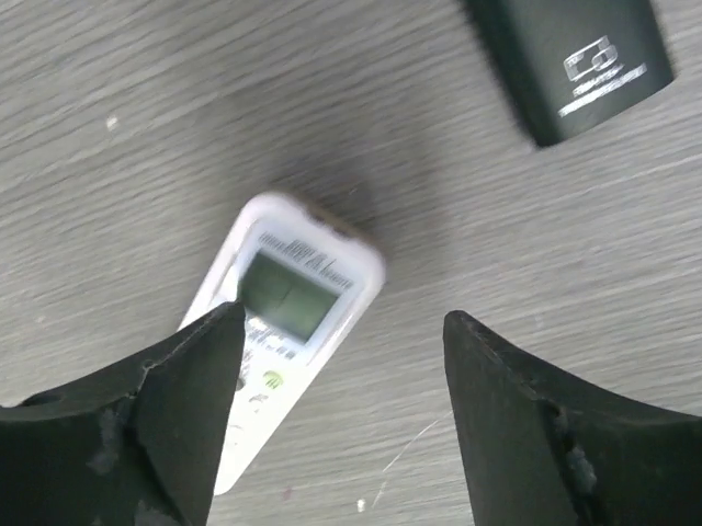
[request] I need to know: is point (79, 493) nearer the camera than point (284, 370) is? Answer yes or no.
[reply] Yes.
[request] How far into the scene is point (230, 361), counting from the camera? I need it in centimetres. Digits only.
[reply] 13.6
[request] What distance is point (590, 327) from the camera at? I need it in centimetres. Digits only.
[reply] 17.3
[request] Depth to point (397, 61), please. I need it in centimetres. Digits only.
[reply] 13.9
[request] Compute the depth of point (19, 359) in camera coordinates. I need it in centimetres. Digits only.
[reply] 20.3
